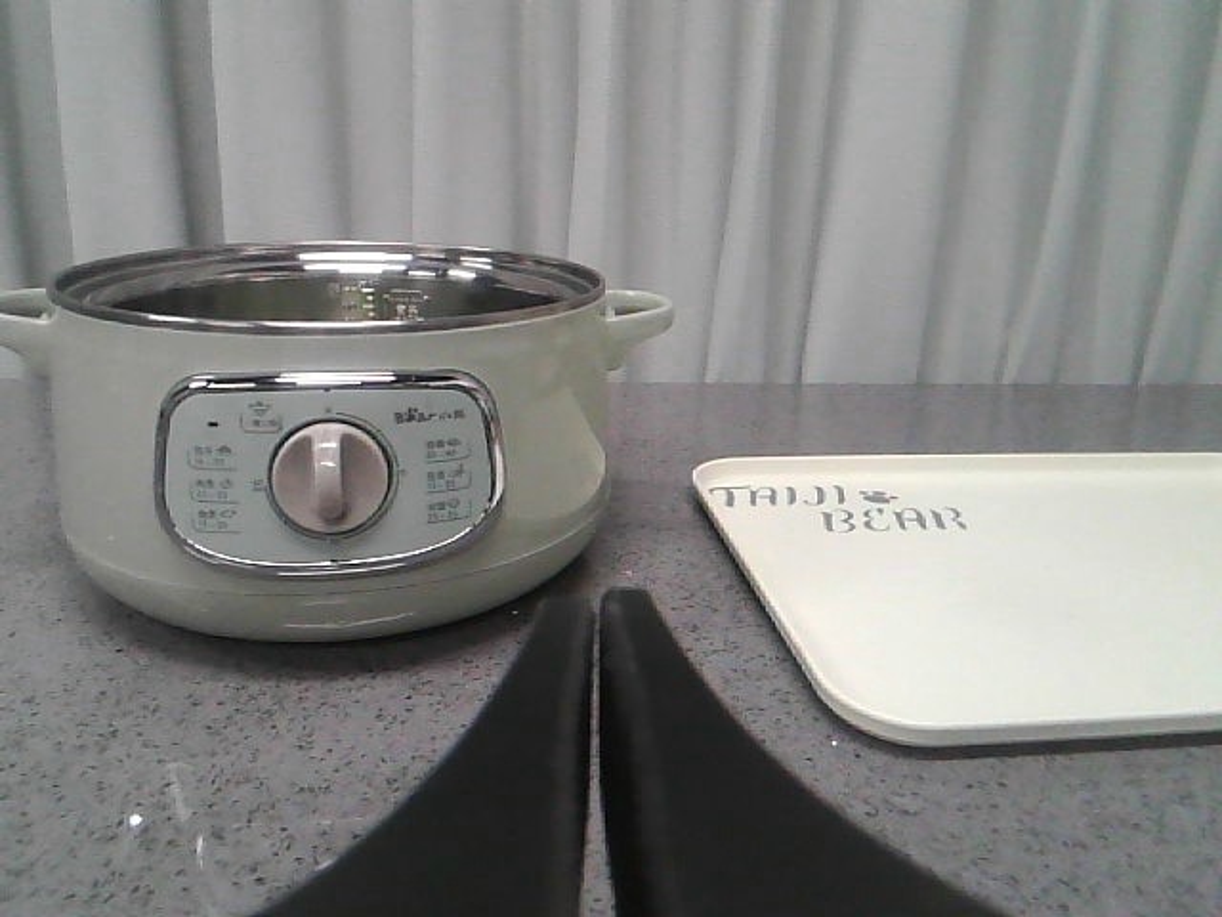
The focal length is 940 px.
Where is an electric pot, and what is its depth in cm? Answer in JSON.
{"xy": [325, 440], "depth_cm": 32.1}
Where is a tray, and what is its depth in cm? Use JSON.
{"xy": [961, 600], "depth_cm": 42.5}
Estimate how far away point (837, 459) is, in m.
0.576
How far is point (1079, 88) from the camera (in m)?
0.758
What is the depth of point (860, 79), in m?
0.752
